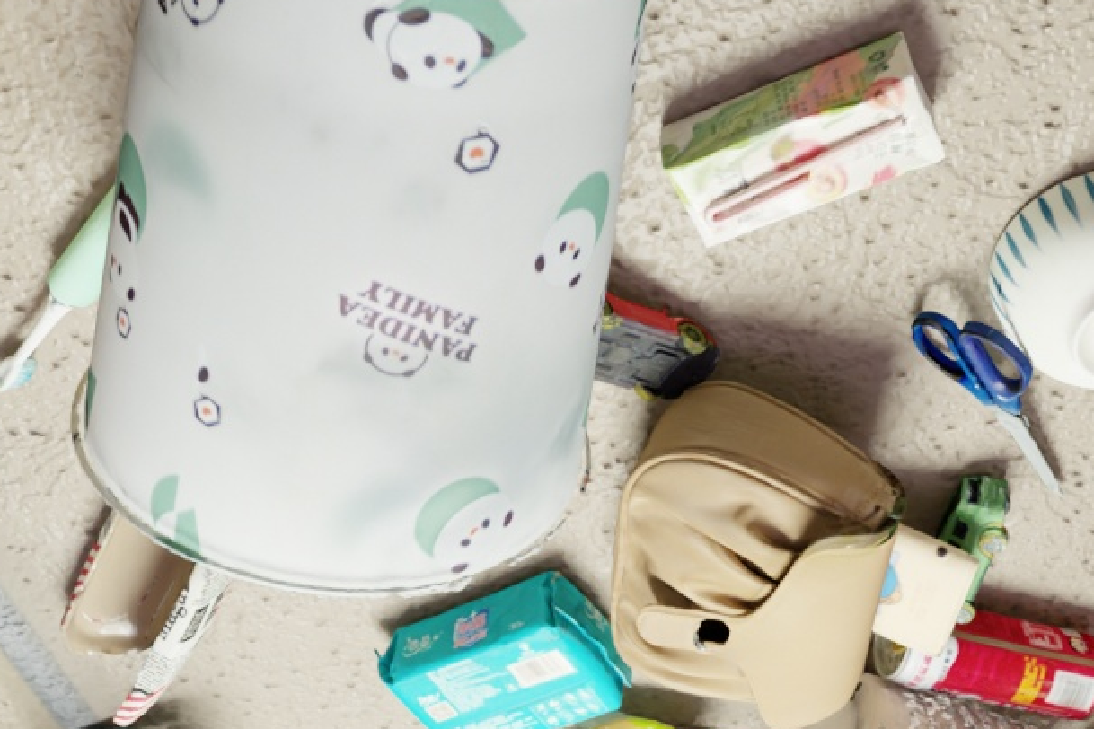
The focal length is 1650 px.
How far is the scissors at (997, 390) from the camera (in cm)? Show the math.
Edge pixels: (910, 325), (1059, 483)
Physical span parallel to the image plane ≈ 11.7 cm
Span in the image = √((1059 - 910)² + (483 - 325)²) = 217 px
Depth = focal length × physical span / span in the image = 1650 × 11.7 / 217 = 89.0 cm
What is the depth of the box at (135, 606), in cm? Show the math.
Edge pixels: (208, 567), (114, 725)
Physical span parallel to the image plane ≈ 10.2 cm
Span in the image = √((208 - 114)² + (725 - 567)²) = 184 px
Depth = focal length × physical span / span in the image = 1650 × 10.2 / 184 = 91.5 cm
